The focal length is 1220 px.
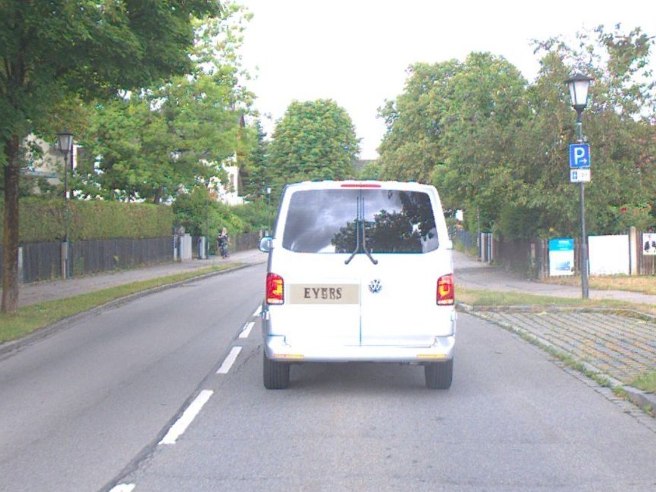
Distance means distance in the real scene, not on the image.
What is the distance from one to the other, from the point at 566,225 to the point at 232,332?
1488 cm

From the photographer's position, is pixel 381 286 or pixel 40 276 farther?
pixel 40 276

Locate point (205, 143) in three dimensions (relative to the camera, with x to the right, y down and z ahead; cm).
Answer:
(-496, -397, 4992)

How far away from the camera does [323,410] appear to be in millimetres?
10597

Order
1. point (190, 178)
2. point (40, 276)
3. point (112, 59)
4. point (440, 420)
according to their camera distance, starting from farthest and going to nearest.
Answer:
point (190, 178), point (40, 276), point (112, 59), point (440, 420)

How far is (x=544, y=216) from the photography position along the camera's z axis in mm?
30385

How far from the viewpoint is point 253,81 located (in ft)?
171

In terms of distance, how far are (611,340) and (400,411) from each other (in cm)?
648

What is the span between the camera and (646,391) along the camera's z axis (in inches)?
431

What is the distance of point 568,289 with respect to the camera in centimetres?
2732

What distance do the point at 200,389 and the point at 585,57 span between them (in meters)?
20.9

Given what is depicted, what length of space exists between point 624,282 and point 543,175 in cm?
355

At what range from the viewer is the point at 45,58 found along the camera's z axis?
2042cm

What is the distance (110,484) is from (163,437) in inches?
73.8

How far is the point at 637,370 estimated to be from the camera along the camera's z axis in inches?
515

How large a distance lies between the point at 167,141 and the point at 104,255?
1091 centimetres

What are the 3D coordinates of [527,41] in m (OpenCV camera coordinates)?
(5.02, -4.91, 30.41)

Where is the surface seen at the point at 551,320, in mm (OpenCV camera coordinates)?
(3725, 1179, 20231)

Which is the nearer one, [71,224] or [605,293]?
[605,293]

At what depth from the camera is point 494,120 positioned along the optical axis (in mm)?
33208

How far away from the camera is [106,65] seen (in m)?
20.7

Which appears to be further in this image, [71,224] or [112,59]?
[71,224]

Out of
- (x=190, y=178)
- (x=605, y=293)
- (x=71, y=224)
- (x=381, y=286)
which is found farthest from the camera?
(x=190, y=178)
